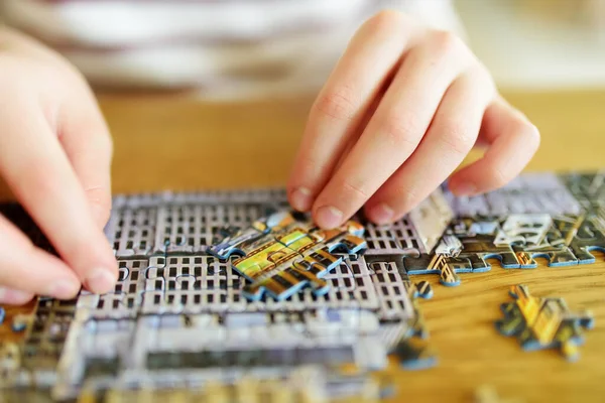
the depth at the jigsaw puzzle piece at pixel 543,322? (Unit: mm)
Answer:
233
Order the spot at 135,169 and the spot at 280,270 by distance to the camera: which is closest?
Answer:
spot at 280,270
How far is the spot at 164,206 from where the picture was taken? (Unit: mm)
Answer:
280
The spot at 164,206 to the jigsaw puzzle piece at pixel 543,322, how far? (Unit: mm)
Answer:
127
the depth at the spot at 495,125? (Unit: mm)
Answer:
281
